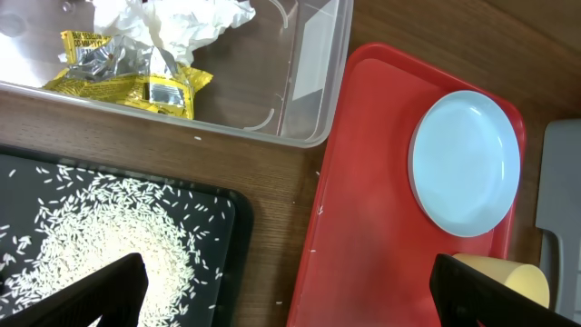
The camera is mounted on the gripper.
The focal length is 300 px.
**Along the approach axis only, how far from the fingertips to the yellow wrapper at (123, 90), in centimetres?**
17 centimetres

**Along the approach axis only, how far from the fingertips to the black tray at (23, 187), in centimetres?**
13 centimetres

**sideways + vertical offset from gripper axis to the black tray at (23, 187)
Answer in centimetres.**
left: 22 centimetres / down: 5 centimetres

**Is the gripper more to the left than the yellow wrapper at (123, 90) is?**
no

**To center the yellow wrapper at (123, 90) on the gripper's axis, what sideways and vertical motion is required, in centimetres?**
left: 13 centimetres / up: 2 centimetres

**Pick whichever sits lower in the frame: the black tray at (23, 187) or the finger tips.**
the finger tips

